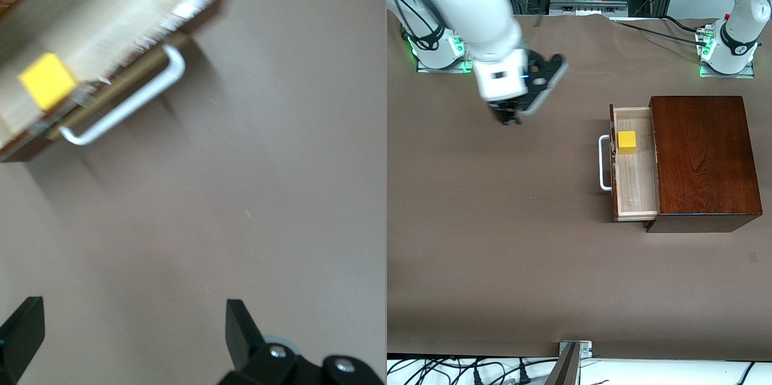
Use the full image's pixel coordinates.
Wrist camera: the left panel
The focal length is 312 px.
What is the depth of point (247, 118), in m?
0.500
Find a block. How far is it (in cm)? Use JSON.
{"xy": [46, 79], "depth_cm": 36.0}
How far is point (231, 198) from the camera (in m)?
0.513
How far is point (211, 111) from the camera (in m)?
0.507
